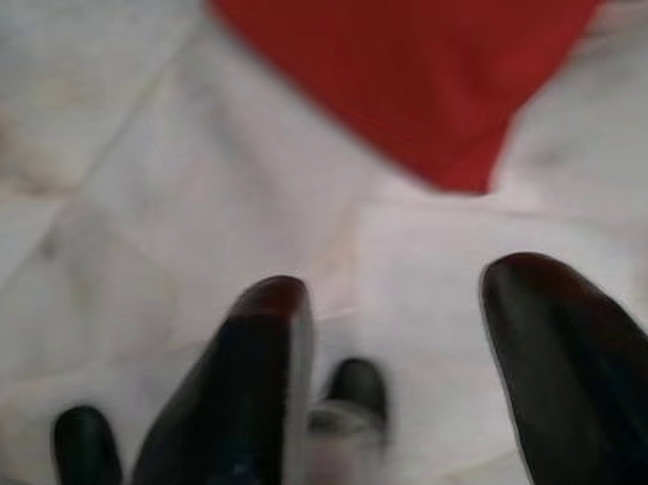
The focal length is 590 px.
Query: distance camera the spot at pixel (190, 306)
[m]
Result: 0.666 m, roughly.
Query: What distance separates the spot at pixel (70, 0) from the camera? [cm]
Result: About 81.3 cm from the camera.
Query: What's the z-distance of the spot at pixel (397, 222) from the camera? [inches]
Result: I'd estimate 25.6 in.
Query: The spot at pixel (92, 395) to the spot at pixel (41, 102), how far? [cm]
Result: 39.4 cm or so.
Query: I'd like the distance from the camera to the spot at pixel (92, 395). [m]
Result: Roughly 0.670 m from the viewpoint.
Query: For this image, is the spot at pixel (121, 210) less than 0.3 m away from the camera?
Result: no
